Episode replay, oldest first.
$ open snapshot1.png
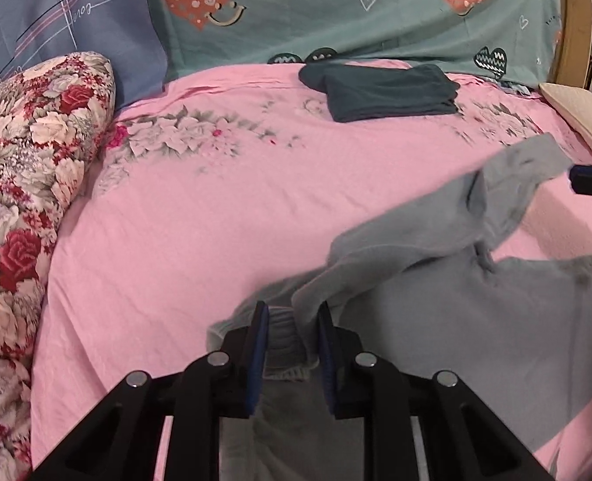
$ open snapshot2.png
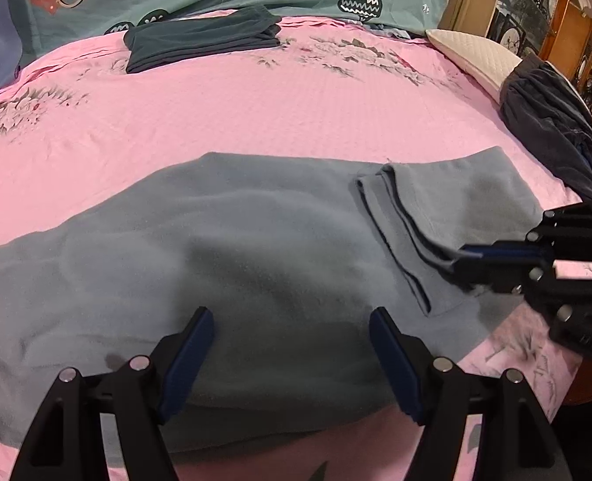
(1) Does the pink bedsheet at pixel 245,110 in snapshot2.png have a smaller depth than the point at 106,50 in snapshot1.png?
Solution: Yes
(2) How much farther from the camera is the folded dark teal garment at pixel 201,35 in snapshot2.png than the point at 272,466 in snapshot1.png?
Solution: 19.6 centimeters
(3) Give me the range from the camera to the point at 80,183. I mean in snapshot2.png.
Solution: 16.5 centimeters
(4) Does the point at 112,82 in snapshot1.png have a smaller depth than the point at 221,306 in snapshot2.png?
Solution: No
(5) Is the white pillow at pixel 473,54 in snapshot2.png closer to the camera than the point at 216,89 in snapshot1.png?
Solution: No
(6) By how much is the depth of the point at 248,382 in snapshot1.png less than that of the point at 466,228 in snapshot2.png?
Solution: 9.5 centimeters
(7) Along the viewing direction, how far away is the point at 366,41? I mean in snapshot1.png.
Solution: 43.7 centimeters
